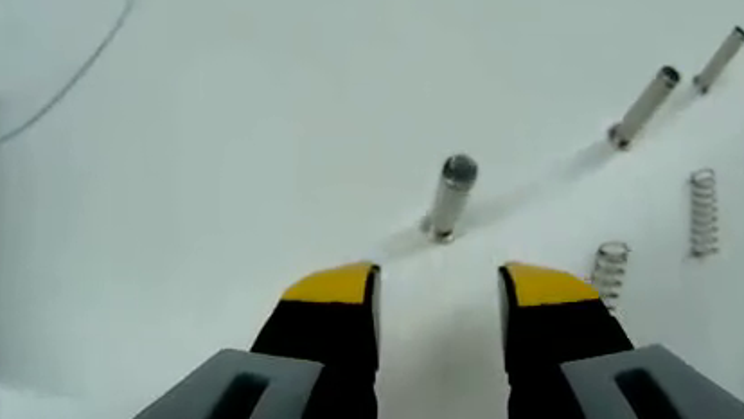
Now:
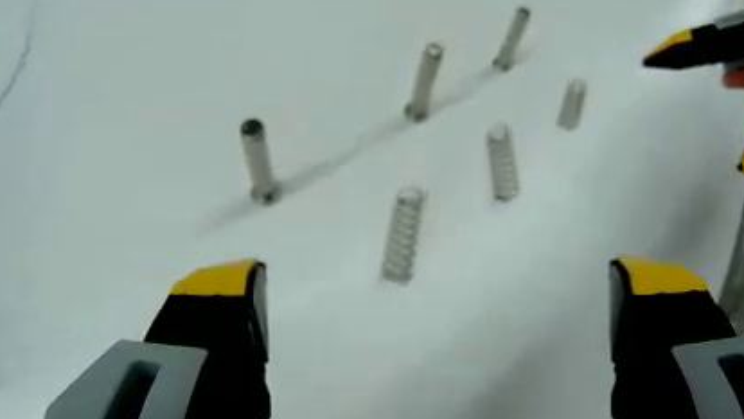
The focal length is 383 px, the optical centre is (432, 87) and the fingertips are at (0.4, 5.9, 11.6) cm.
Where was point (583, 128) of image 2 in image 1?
out of view
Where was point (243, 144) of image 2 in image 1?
[439, 185]
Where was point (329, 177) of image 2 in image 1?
[521, 210]
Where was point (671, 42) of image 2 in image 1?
out of view
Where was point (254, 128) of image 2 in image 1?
[465, 172]
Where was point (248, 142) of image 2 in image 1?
[449, 186]
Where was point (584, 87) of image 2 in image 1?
out of view
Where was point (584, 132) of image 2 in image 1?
out of view
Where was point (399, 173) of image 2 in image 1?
[599, 212]
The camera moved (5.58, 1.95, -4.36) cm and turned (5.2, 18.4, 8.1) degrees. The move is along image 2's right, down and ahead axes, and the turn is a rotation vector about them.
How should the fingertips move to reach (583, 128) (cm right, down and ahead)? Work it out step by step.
Same point in image 1: out of view, so can't triangulate
Estimated depth ≈ 29.7 cm
Right of the camera ≈ 12.4 cm
Down from the camera ≈ 3.4 cm
Offset = (right, down, depth) - fingertips = (12.4, 3.4, 29.7) - (0.4, 5.9, 11.6) = (12.0, -2.5, 18.1) cm
Between the fingers? no
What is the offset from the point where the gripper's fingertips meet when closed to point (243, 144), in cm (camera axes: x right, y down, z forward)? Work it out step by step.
Same point in image 1: (439, 185)
Lens distortion: noticeable, but triangulation still works here
With the camera's turn undone = (439, 185) rotated by (-5.2, -18.4, -8.1) degrees = (329, 235)
Shift in y = 235 - 144 = 91 px
Pixels from centre = 235 - 87 = 148 px
Depth = (focal length · move down - pixels from centre · move ahead) / shift = (383 · 1.95 - 148 · (-4.36)) / 91 = (746.85 - (-645.28)) / 91 = 1392.13 / 91 = 15.3 cm
Right of the camera ≈ -8.3 cm
Down from the camera ≈ 2.5 cm
Offset = (right, down, depth) - fingertips = (-8.3, 2.5, 15.3) - (0.4, 5.9, 11.6) = (-8.7, -3.4, 3.7) cm
Between the fingers? no
